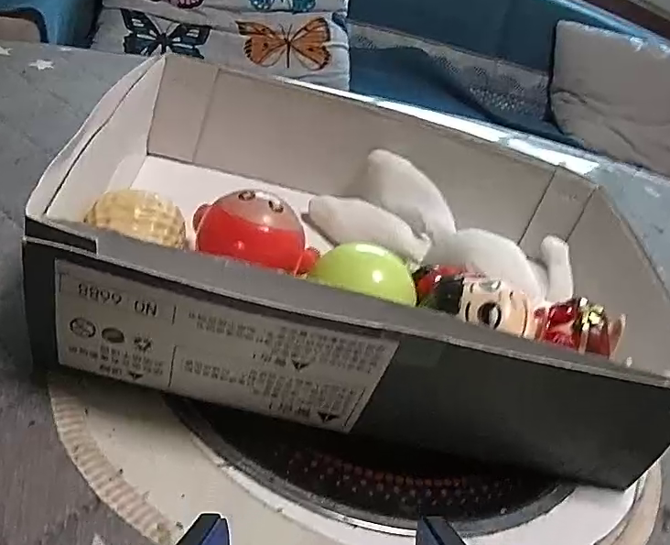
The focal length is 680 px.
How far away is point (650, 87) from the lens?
1885 mm

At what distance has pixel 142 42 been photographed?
4.704 feet

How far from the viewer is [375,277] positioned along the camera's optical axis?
283 mm

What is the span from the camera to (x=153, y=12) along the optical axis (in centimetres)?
145.2

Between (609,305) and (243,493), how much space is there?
233 mm

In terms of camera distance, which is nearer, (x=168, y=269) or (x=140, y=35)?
(x=168, y=269)

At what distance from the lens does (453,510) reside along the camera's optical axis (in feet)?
0.84

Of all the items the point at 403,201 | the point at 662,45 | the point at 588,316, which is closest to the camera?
the point at 588,316

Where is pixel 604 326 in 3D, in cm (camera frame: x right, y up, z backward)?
(11.2, -2.0, -26.8)

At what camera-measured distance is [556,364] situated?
0.24 m

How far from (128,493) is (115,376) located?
0.164ft

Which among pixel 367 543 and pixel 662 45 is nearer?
pixel 367 543

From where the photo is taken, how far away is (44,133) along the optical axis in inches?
16.16

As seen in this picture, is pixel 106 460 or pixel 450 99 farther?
pixel 450 99

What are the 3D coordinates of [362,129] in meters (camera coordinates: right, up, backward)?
(0.016, 0.084, -0.393)

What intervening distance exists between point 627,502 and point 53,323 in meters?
0.26

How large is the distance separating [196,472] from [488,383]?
112 mm

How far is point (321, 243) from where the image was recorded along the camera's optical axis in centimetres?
36.8

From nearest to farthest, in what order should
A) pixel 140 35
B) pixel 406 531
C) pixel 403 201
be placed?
pixel 406 531 → pixel 403 201 → pixel 140 35

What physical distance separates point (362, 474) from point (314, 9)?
1490 mm

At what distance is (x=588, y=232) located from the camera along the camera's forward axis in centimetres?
40.2

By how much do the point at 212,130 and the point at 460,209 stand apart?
0.16m

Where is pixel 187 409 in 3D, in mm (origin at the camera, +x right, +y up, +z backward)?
(-59, -54, -261)
